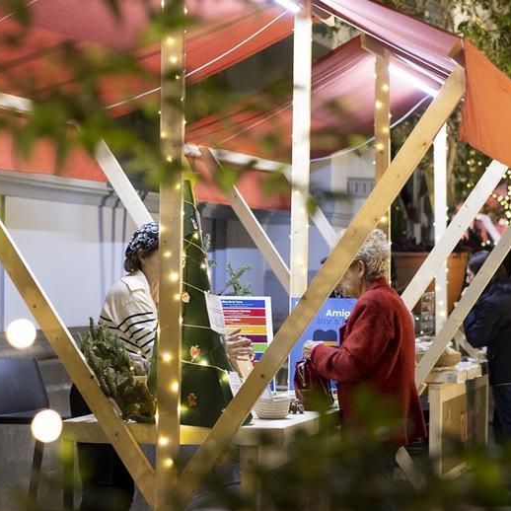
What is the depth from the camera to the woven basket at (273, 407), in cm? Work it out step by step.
Opposite edges: (254, 406), (291, 406)
Actual size across the line of sight ≈ 15.4 cm
Apparent size = 291 − 254 = 37 px
Focal length ≈ 1410 px
Distance = focal length × actual size ÷ apparent size = 1410 × 15.4 ÷ 37 = 586.9 cm
